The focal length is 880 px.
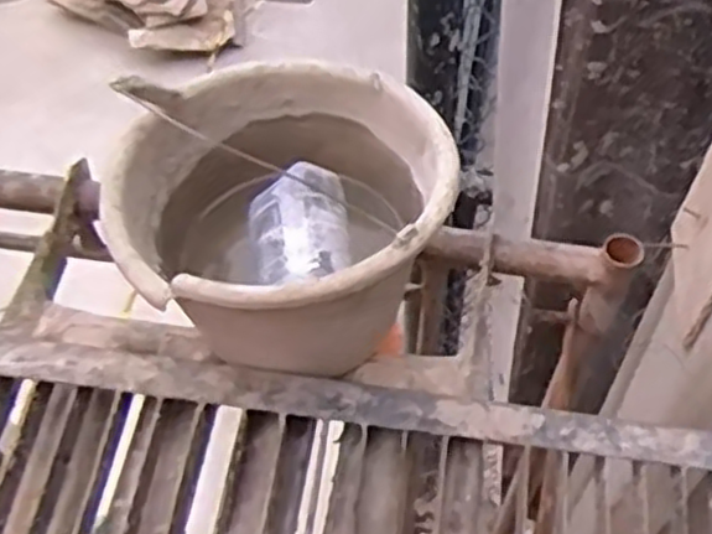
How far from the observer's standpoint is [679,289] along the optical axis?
1153mm

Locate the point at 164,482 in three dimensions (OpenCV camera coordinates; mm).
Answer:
(-171, 196, 810)

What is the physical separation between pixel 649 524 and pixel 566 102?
31.56 inches

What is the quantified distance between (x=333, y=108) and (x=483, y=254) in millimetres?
226

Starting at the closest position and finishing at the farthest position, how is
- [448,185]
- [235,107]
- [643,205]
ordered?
[448,185] → [235,107] → [643,205]

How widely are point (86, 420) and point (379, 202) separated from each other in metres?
0.356

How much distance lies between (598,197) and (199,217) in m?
0.833

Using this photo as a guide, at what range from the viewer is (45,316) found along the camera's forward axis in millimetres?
922

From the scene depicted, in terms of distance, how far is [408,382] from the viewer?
2.803 feet

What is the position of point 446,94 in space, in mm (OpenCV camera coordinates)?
(153, -282, 1466)

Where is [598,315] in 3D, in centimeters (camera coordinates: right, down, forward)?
(28.2, 5.6, 99.5)

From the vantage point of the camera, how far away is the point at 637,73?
4.200 ft

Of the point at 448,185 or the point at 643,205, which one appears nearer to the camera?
the point at 448,185

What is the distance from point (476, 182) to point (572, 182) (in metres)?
0.226

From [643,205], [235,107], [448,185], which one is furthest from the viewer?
[643,205]

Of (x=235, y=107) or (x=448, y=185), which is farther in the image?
(x=235, y=107)

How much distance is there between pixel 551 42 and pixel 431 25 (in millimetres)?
182

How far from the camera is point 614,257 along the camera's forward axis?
941 millimetres

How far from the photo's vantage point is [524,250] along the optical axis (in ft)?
3.096

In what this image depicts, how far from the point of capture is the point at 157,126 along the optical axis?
2.605 ft

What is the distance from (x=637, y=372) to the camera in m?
1.332

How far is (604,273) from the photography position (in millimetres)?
930
